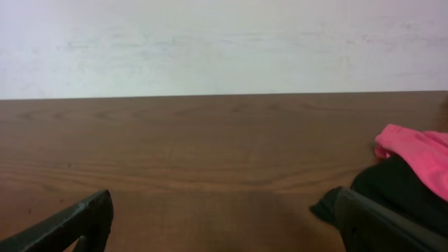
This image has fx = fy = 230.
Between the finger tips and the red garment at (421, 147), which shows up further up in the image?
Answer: the red garment at (421, 147)
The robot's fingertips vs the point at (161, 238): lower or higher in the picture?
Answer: higher
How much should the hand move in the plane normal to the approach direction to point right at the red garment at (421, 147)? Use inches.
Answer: 11.0 to the right, 3.5 down
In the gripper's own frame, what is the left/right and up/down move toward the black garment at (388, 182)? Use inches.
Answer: 8.4 to the right, 4.6 down
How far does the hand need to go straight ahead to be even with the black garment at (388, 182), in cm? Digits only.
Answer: 16.3
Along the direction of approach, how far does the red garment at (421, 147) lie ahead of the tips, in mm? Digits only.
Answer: 205
